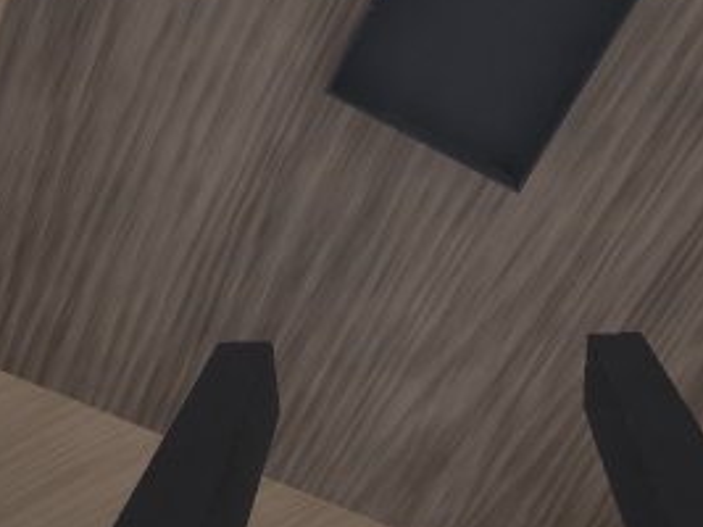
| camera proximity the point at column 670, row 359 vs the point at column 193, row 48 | The point at column 193, row 48. |
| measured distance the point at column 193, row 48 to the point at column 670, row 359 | 0.30 meters. |
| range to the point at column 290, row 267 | 0.37 meters. |
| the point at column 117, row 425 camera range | 0.42 meters. |
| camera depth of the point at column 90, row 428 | 0.42 meters. |
